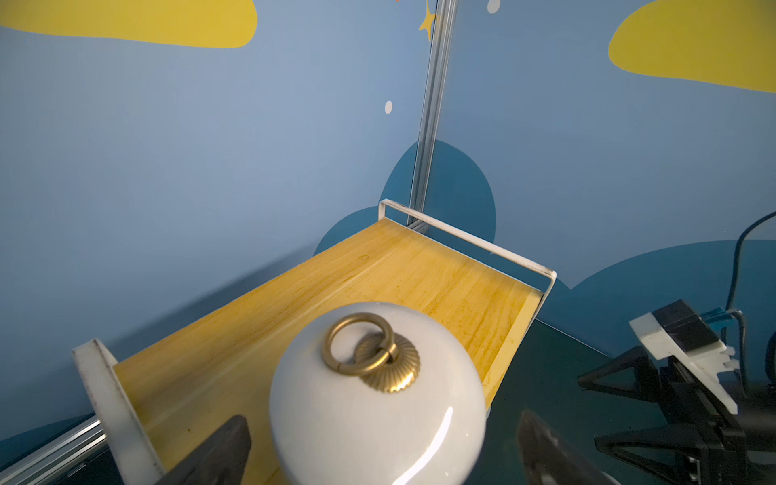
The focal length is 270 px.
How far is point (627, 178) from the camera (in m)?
0.540
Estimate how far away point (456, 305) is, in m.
0.240
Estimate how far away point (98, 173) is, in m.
0.295
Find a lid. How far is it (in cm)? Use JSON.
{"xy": [357, 430], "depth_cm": 7.5}
